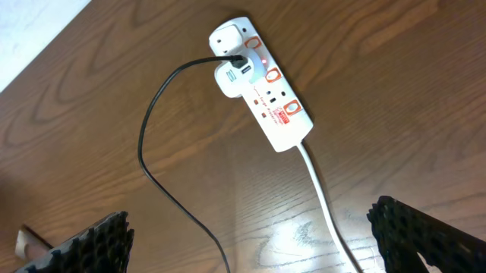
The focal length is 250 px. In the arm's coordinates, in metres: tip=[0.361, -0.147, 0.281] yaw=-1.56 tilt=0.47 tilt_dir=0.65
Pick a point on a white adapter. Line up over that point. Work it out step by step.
White adapter: pixel (250, 79)
Going straight down, the gripper lands at: (297, 148)
Offset right in the picture: about -0.058 m
Offset up in the picture: about 0.097 m
Picture right, in the arm's axes = (cos(yaw), sin(yaw)) = (cos(-1.56), sin(-1.56)) = (0.011, -1.000)
Picture up, in the arm's axes = (-sin(yaw), cos(yaw)) = (1.000, 0.011)
Move = offset right * picture right + offset up * picture up = -0.058 * (0.011, -1.000) + 0.097 * (1.000, 0.011) = (0.096, 0.059) m
Goal = tip + move = (0.361, -0.147) + (0.096, 0.059) = (0.457, -0.088) m
Length of the move = sqrt(0.096^2 + 0.059^2) = 0.113 m
Lined up to begin with (within 0.02 m)? 0.113 >= 0.02, so no
